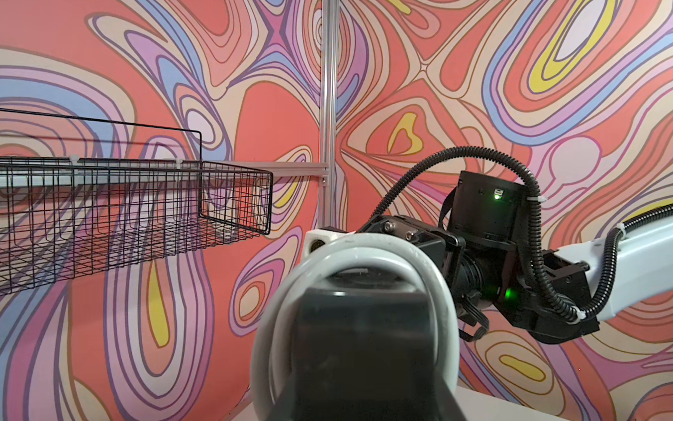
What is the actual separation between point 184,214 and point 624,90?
83.2cm

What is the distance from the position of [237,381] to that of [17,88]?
58.7 cm

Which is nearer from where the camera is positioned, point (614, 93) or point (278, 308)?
point (278, 308)

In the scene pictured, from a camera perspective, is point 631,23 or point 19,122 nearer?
point 19,122

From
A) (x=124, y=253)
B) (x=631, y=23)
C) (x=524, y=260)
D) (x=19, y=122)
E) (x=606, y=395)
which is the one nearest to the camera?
(x=524, y=260)

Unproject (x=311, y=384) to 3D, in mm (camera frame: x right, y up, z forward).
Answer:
(-5, -35, 74)

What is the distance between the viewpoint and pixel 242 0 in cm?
66.2

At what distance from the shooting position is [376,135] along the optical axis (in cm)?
85.3

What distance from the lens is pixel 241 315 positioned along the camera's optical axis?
727 millimetres

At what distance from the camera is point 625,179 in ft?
1.97

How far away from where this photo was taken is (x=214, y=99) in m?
0.63

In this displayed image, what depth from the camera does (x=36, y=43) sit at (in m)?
0.42

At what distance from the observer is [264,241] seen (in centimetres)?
77.2

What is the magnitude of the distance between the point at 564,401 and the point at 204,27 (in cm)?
100.3

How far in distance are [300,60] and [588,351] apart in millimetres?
883

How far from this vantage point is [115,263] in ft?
1.64

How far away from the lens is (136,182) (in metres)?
0.48

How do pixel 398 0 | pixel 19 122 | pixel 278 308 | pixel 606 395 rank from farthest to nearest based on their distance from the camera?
pixel 398 0 → pixel 606 395 → pixel 19 122 → pixel 278 308

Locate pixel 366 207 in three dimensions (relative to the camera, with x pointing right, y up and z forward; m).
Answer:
(0.083, 0.010, 0.888)

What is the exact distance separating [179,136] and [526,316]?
0.56 metres

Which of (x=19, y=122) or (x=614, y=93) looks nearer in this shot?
(x=19, y=122)

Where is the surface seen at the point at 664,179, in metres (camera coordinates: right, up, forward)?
(0.608, 0.054, 0.570)

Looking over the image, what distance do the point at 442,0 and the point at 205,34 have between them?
513mm
